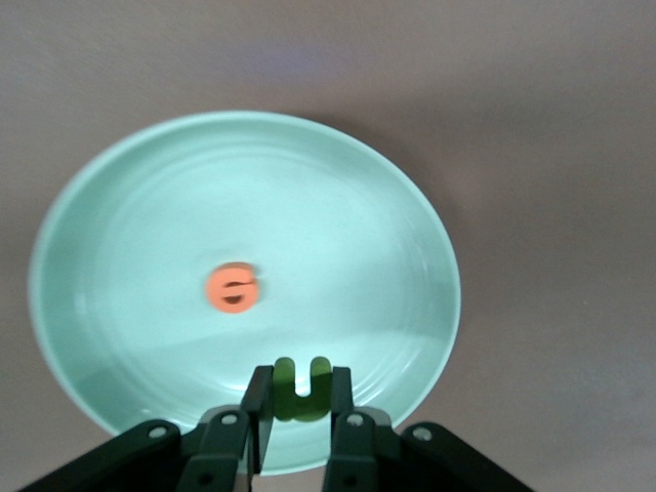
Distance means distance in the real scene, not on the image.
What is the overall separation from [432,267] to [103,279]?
0.161 m

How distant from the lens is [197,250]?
0.640ft

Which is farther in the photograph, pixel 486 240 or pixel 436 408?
pixel 436 408

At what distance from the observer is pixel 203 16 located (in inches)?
6.42

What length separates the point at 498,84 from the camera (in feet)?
0.592

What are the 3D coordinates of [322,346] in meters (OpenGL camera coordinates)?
(-0.005, -0.055, -0.221)

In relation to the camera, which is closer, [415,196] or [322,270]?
[415,196]

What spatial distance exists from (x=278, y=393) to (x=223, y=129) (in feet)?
0.349

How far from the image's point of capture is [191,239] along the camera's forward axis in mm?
192

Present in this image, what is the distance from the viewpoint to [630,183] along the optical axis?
20.3 cm

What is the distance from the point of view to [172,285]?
201 mm

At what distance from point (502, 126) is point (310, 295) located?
12.6 centimetres

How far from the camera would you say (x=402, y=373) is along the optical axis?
0.219m

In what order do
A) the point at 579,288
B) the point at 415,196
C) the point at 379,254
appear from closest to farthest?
the point at 415,196
the point at 379,254
the point at 579,288

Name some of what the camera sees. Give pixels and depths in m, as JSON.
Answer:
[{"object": "green plate", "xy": [155, 205], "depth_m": 0.183}]

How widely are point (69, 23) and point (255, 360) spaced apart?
7.02 inches

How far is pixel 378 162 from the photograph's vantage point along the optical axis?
0.534ft

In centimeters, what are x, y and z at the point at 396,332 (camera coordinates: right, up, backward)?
(3.5, -4.6, -21.4)
